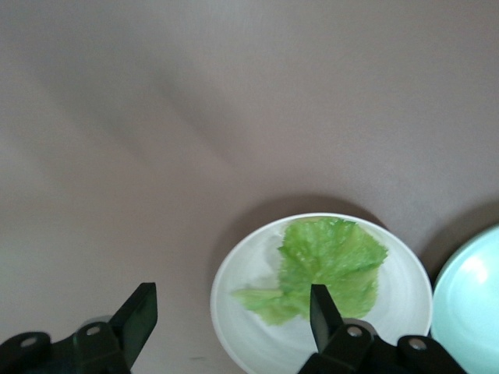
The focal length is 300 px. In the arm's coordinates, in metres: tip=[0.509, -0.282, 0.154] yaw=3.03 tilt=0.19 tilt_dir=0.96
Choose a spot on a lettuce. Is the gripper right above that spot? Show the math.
Lettuce: pixel (332, 258)
Where the gripper would land: (256, 209)
Error right in the picture ≈ 0.078 m
Error up in the picture ≈ -0.045 m
Picture right, in the arm's axes = (cos(yaw), sin(yaw)) = (cos(3.03), sin(3.03)) = (-0.994, 0.111)
Picture up, in the arm's axes = (-sin(yaw), cos(yaw)) = (-0.111, -0.994)
Move = error right × picture right + error up × picture up = 0.078 × (-0.994, 0.111) + (-0.045) × (-0.111, -0.994) = (-0.073, 0.053) m
Goal = tip + move = (0.509, -0.282) + (-0.073, 0.053) = (0.436, -0.229) m
Distance to move = √((-0.073)² + 0.053²) = 0.090 m
Lined up (within 0.02 m)? 0.090 ≥ 0.02, so no
